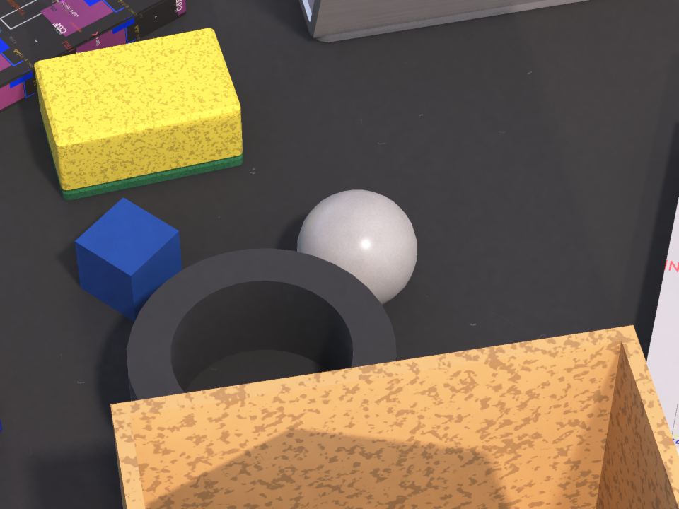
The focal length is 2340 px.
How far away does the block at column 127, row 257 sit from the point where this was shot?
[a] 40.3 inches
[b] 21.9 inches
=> [a]
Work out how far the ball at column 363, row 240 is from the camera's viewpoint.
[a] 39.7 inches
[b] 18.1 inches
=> [a]
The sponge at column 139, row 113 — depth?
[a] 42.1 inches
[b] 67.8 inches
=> [a]
